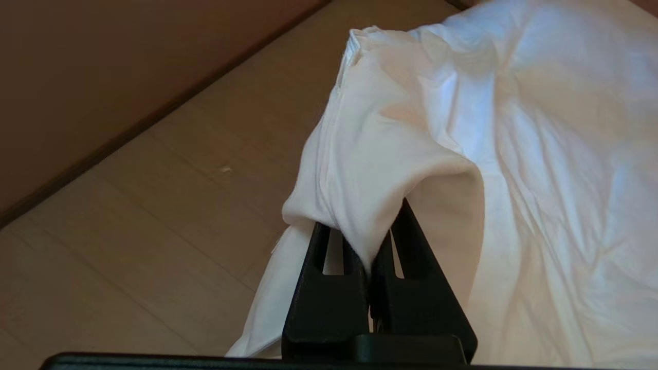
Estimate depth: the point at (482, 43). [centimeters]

81

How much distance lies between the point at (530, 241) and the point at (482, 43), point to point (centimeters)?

52

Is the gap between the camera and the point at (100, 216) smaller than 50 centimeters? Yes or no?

No

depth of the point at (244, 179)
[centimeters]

112

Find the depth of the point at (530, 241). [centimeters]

54

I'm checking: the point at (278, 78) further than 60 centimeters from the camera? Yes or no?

Yes

